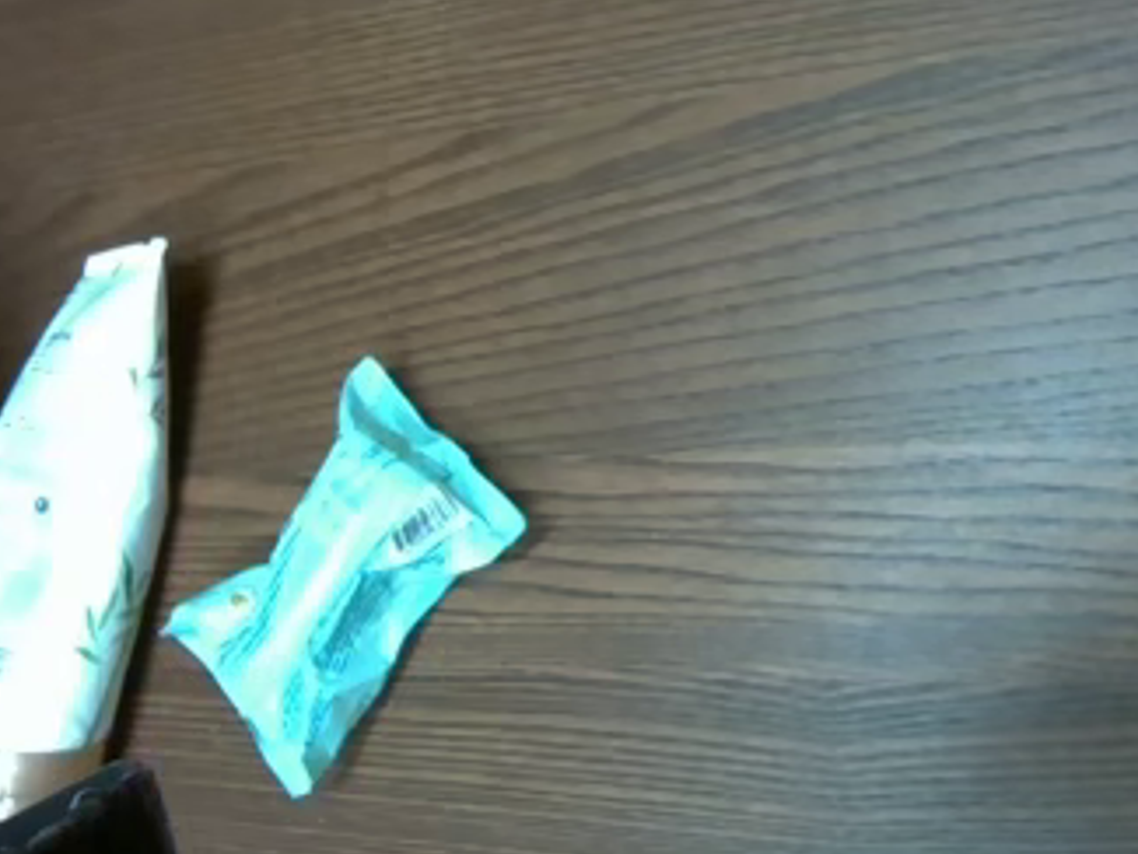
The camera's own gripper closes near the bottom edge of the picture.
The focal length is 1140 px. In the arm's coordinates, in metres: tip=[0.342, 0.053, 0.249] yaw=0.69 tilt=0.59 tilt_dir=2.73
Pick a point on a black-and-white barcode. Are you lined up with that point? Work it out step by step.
Black-and-white barcode: at (425, 526)
Spot straight below the gripper: (967, 600)
Gap right in the picture ~ -0.170 m
Gap up in the picture ~ 0.021 m
Picture right, in the arm's axes = (cos(yaw), sin(yaw)) = (cos(0.69), sin(0.69)) = (0.771, 0.637)
Picture up, in the arm's axes = (-sin(yaw), cos(yaw)) = (-0.637, 0.771)
Move = gap right * picture right + gap up * picture up = -0.170 * (0.771, 0.637) + 0.021 * (-0.637, 0.771) = (-0.144, -0.092) m
Target = tip + move = (0.342, 0.053) + (-0.144, -0.092) = (0.198, -0.039) m
Distance to move = sqrt((-0.144)**2 + (-0.092)**2) = 0.171 m
Lined up (within 0.02 m)? 0.171 >= 0.02, so no
